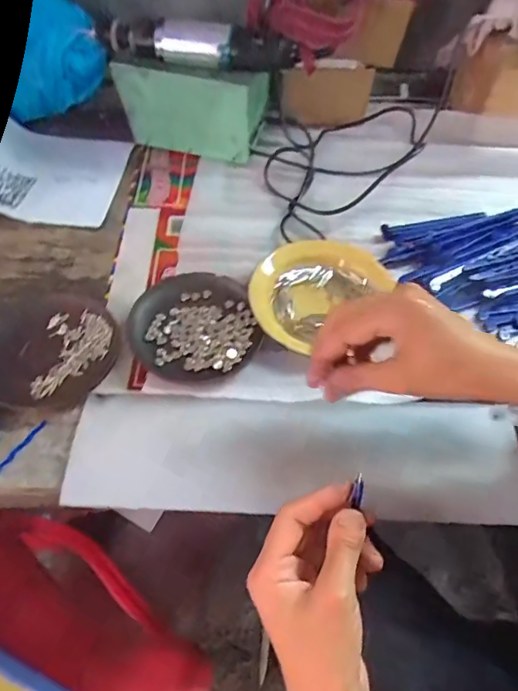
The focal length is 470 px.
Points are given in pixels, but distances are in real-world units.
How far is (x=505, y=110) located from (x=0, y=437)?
2.048ft

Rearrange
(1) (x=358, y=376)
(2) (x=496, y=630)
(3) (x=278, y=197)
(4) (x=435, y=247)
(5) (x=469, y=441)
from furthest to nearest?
(3) (x=278, y=197), (4) (x=435, y=247), (2) (x=496, y=630), (5) (x=469, y=441), (1) (x=358, y=376)

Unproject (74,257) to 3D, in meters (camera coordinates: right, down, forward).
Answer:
(-0.189, -0.090, 0.479)

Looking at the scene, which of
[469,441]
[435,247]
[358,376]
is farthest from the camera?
[435,247]

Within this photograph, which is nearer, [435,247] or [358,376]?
[358,376]

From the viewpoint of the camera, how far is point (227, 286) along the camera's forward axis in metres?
0.436

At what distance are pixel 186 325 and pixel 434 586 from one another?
327 millimetres

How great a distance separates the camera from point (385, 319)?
0.940 feet

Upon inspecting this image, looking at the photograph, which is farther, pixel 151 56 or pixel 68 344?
pixel 151 56

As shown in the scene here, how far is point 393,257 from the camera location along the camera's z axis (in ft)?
1.552

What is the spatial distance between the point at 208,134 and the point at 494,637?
1.848 ft

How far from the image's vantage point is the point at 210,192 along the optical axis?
531 mm

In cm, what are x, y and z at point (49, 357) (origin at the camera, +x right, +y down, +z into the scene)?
(-18.1, 1.0, 40.5)

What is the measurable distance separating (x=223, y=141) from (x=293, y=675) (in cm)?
49.9

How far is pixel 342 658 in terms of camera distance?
10.05 inches

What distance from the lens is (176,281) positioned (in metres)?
0.443

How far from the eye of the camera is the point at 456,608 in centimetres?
41.6

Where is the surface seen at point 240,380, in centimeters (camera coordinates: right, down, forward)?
(-1.6, 2.9, 39.0)

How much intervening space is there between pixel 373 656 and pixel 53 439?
32.9 cm

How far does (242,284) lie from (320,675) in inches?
11.91

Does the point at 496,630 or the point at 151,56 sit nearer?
the point at 496,630

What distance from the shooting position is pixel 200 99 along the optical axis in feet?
1.619

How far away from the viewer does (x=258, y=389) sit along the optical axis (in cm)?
38.7
